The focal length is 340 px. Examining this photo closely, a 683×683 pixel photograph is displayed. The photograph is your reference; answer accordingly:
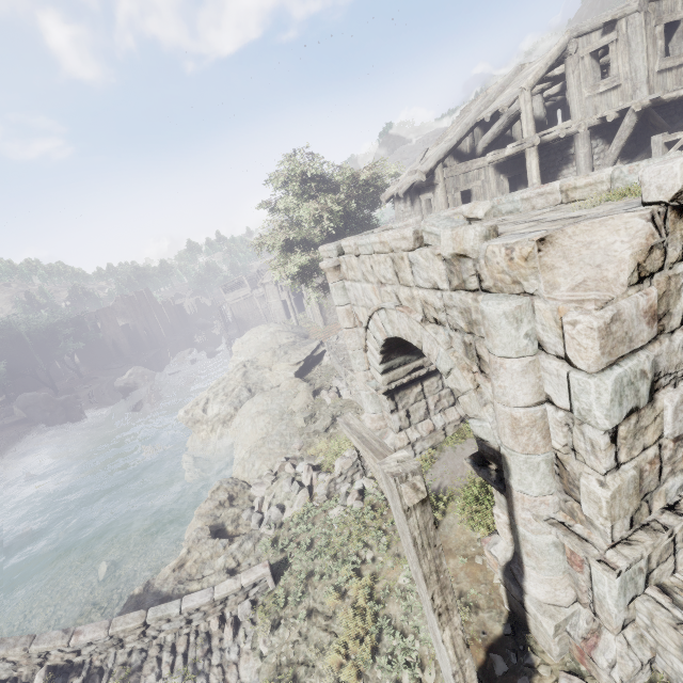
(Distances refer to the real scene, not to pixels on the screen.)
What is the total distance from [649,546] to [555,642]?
220 centimetres

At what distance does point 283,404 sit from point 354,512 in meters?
9.50

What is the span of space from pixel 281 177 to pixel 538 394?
24.0m

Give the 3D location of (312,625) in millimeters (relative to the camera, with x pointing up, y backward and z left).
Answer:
(-6051, -7266, 624)

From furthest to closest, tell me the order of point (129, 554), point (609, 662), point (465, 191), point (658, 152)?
point (465, 191)
point (129, 554)
point (658, 152)
point (609, 662)

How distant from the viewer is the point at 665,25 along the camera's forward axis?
35.3 feet

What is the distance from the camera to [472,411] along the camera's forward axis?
5.27m

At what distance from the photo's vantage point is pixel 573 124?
13125 millimetres

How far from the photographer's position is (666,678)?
419 cm

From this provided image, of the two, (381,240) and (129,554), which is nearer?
(381,240)

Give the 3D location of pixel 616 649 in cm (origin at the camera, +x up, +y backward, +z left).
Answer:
(-379, -420, -338)

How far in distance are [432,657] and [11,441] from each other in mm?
44073

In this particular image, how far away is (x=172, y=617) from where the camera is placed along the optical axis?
7883 mm

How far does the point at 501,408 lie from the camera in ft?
13.6

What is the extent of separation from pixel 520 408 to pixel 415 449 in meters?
5.96

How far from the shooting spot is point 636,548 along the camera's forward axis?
3.66m

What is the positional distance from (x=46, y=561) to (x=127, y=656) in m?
11.8

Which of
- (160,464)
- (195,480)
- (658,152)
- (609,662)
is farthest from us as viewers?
(160,464)

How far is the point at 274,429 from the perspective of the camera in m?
15.6

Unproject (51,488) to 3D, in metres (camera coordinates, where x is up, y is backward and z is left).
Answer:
(-9.86, -22.95, 19.47)

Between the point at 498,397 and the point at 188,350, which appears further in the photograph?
the point at 188,350

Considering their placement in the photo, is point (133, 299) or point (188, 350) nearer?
point (188, 350)

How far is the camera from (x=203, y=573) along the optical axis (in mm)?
9781
